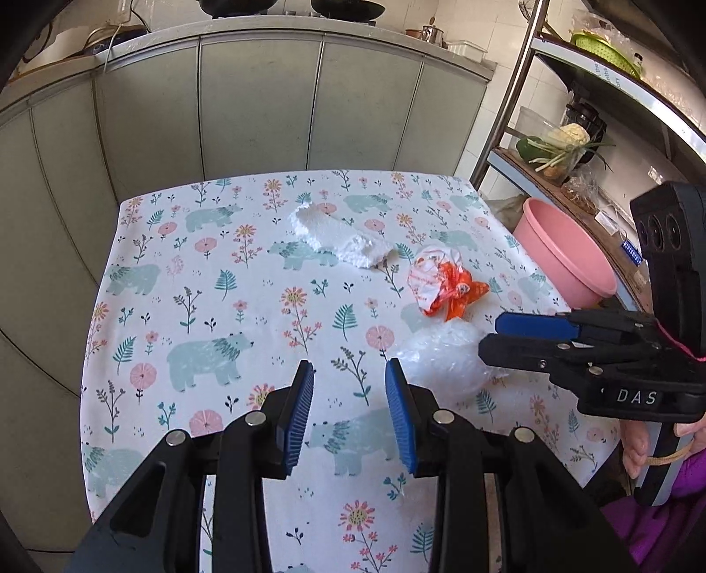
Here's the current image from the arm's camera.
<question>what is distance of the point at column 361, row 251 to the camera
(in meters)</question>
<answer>0.235 m</answer>
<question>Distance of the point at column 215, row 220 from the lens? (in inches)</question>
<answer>9.9 in</answer>
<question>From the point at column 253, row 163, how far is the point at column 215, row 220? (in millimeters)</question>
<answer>768 mm</answer>
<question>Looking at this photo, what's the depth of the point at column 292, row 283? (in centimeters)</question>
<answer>22.0 cm</answer>
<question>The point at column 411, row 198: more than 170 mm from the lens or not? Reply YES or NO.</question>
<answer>YES</answer>
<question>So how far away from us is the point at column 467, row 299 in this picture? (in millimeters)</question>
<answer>214 mm</answer>
